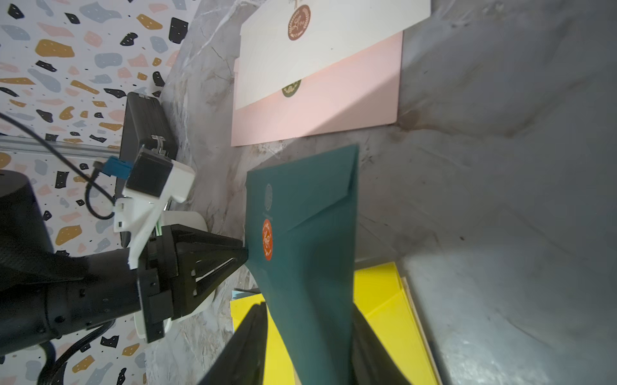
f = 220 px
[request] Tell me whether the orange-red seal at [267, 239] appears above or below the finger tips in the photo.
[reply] above
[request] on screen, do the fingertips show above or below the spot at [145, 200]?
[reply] below
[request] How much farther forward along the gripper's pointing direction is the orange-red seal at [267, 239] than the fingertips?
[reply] ~7.3 centimetres
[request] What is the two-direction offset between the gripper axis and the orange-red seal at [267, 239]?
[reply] 3.0 centimetres to the left and 2.0 centimetres down
